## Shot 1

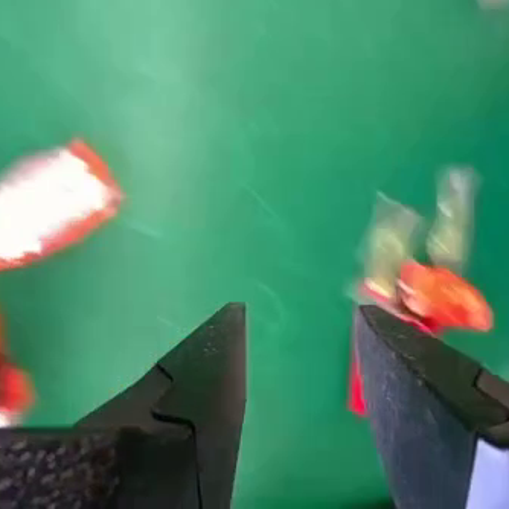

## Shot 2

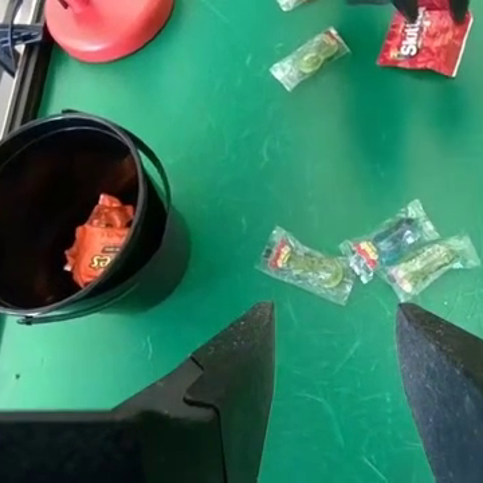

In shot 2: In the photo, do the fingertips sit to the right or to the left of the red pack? left
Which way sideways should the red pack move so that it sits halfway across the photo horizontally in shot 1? right
